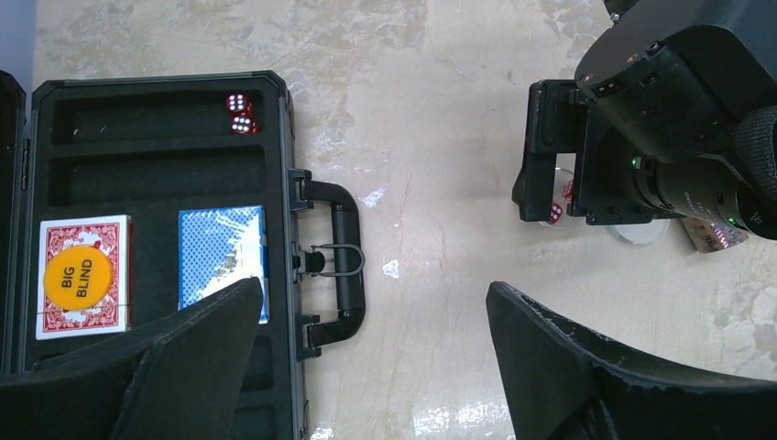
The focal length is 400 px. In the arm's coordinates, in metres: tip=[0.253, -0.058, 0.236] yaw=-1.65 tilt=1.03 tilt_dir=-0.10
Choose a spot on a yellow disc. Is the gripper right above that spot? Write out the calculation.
Yellow disc: pixel (79, 270)
Where the gripper would land: (373, 293)
Error right in the picture: about -0.226 m
Error up in the picture: about 0.013 m
Picture right, in the arm's axes = (cos(yaw), sin(yaw)) = (cos(-1.65), sin(-1.65)) = (-0.079, -0.997)
Picture up, in the arm's axes = (-sin(yaw), cos(yaw)) = (0.997, -0.079)
Move = error right * picture right + error up * picture up = -0.226 * (-0.079, -0.997) + 0.013 * (0.997, -0.079) = (0.031, 0.224) m
Target = tip + move = (0.253, -0.058) + (0.031, 0.224) = (0.284, 0.166) m
Distance to move = sqrt(0.031^2 + 0.224^2) = 0.226 m
Lined up (within 0.02 m)? 0.226 >= 0.02, so no
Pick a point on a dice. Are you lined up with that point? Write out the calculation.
Dice: pixel (244, 126)
Where the gripper would land: (373, 293)
Error right in the picture: about -0.113 m
Error up in the picture: about 0.139 m
Picture right, in the arm's axes = (cos(yaw), sin(yaw)) = (cos(-1.65), sin(-1.65)) = (-0.079, -0.997)
Picture up, in the arm's axes = (-sin(yaw), cos(yaw)) = (0.997, -0.079)
Move = error right * picture right + error up * picture up = -0.113 * (-0.079, -0.997) + 0.139 * (0.997, -0.079) = (0.148, 0.102) m
Target = tip + move = (0.253, -0.058) + (0.148, 0.102) = (0.401, 0.044) m
Distance to move = sqrt(0.148^2 + 0.102^2) = 0.180 m
Lined up (within 0.02 m)? 0.180 >= 0.02, so no
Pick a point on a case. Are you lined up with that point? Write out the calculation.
Case: pixel (133, 151)
Where the gripper would land: (373, 293)
Error right in the picture: about -0.201 m
Error up in the picture: about 0.112 m
Picture right, in the arm's axes = (cos(yaw), sin(yaw)) = (cos(-1.65), sin(-1.65)) = (-0.079, -0.997)
Picture up, in the arm's axes = (-sin(yaw), cos(yaw)) = (0.997, -0.079)
Move = error right * picture right + error up * picture up = -0.201 * (-0.079, -0.997) + 0.112 * (0.997, -0.079) = (0.128, 0.192) m
Target = tip + move = (0.253, -0.058) + (0.128, 0.192) = (0.381, 0.134) m
Distance to move = sqrt(0.128^2 + 0.192^2) = 0.231 m
Lined up (within 0.02 m)? 0.231 >= 0.02, so no
